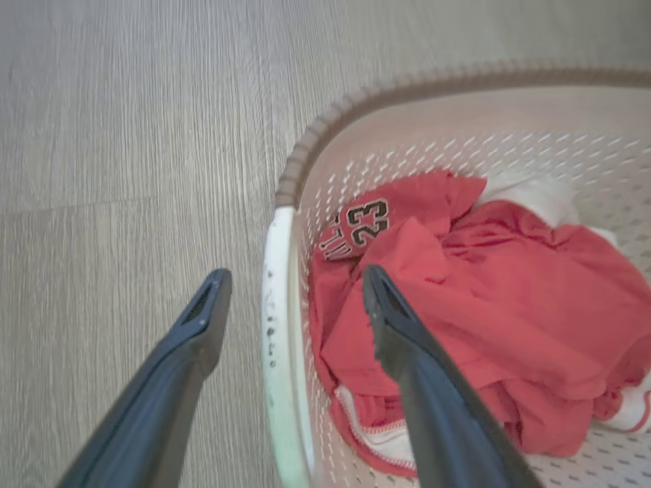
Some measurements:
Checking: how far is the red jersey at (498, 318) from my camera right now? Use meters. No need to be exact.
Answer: Somewhere near 0.22 m.
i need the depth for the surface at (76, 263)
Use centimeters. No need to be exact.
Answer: About 29 cm from the camera.
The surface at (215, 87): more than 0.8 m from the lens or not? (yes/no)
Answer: No.
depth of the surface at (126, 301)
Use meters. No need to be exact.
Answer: Roughly 0.28 m.
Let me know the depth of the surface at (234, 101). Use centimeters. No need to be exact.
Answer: About 33 cm from the camera.
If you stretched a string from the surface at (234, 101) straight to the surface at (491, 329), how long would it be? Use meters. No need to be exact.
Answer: Just about 0.31 m.
